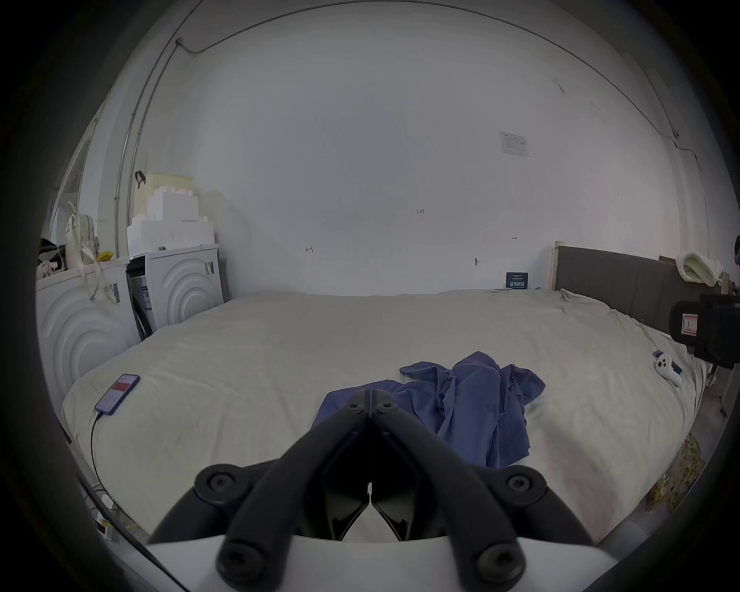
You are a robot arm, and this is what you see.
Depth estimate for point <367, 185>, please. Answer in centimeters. 112.3
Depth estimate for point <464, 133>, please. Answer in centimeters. 99.9
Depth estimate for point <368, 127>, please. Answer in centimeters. 103.0
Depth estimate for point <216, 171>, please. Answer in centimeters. 111.6
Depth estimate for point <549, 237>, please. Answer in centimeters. 110.8
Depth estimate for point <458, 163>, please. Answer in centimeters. 105.6
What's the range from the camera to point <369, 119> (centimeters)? 101.5
